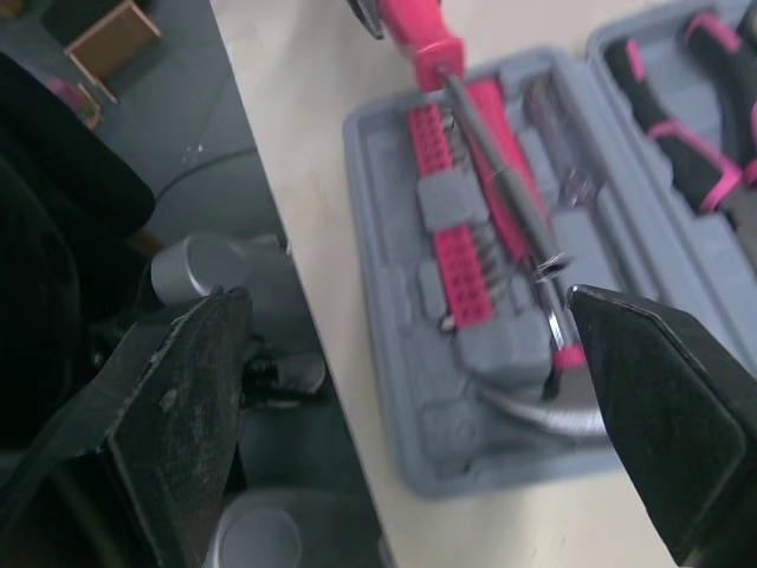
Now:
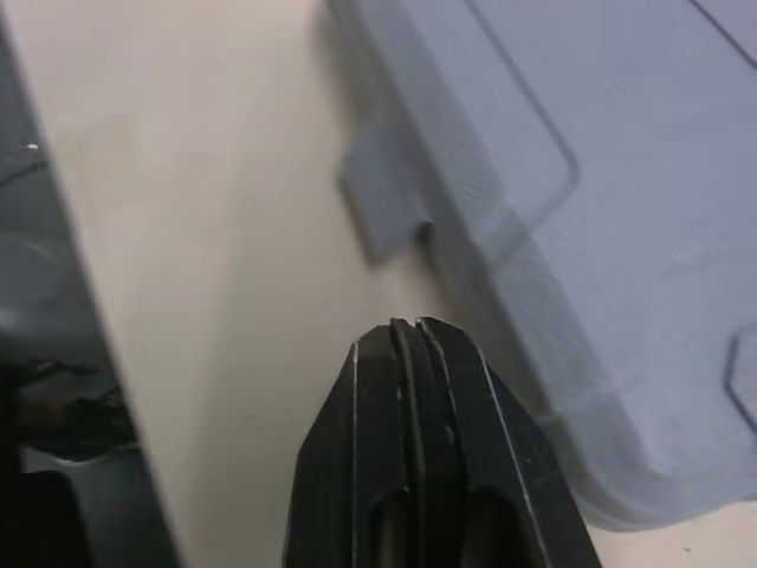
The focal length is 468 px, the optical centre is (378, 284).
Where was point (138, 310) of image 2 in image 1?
[328, 304]
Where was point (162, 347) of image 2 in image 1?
[342, 328]
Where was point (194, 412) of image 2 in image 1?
[360, 370]
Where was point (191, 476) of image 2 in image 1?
[356, 408]
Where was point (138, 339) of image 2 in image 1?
[328, 322]
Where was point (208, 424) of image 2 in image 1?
[368, 379]
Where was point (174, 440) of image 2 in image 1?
[347, 386]
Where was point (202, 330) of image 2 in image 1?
[366, 320]
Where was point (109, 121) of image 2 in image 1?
[309, 173]
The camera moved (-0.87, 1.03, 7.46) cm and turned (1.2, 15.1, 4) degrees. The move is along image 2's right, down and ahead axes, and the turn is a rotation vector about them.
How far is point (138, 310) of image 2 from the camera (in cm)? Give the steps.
In image 1: (328, 304)
Lens distortion: small
Corrected for the turn = (328, 304) rotated by (-1.2, -15.1, -4) degrees = (198, 324)
Shift in x = 198 - 138 = 60 px
Pixels from centre = 198 - 378 = -180 px
Depth = (focal length × move right - pixels from centre × move ahead) / shift = (468 × (-0.87) - (-180) × 7.46) / 60 = (-407.16 - (-1342.8)) / 60 = 935.64 / 60 = 15.6 cm
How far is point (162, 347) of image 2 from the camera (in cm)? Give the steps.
In image 1: (342, 328)
Lens distortion: small
Corrected for the turn = (342, 328) rotated by (-1.2, -15.1, -4) degrees = (216, 348)
Shift in x = 216 - 162 = 54 px
Pixels from centre = 216 - 378 = -162 px
Depth = (focal length × move right - pixels from centre × move ahead) / shift = (468 × (-0.87) - (-162) × 7.46) / 54 = (-407.16 - (-1208.52)) / 54 = 801.36 / 54 = 14.8 cm
